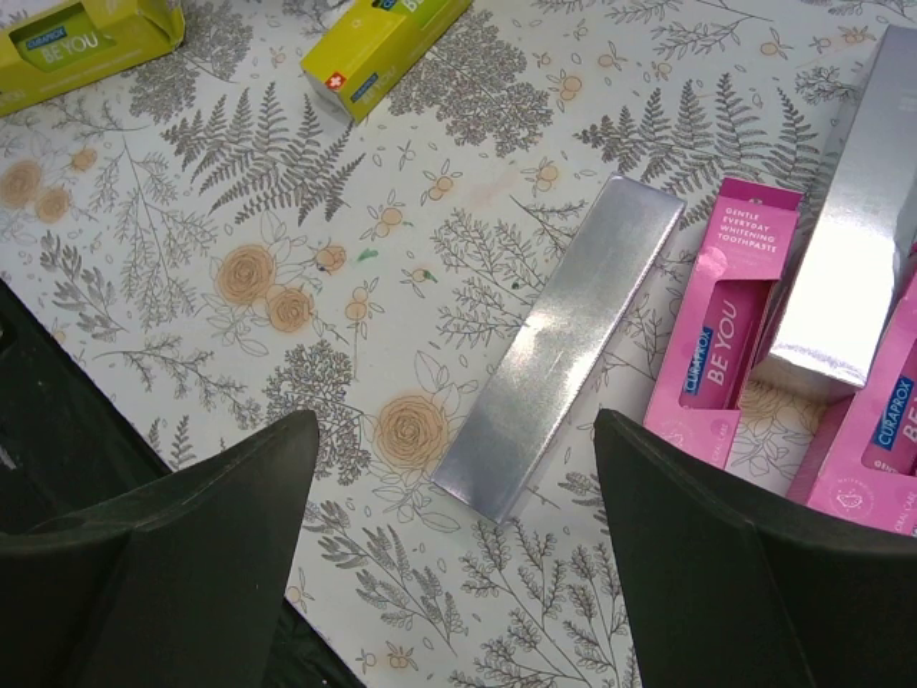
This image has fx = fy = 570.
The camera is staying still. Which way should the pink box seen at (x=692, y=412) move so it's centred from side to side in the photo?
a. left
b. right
a
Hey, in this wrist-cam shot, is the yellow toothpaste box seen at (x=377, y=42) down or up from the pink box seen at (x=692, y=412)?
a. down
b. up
b
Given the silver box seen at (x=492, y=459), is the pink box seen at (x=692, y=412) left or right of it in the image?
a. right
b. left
a
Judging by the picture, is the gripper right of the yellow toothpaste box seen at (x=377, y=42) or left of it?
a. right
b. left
a
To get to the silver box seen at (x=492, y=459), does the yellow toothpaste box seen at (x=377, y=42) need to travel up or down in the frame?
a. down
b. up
a
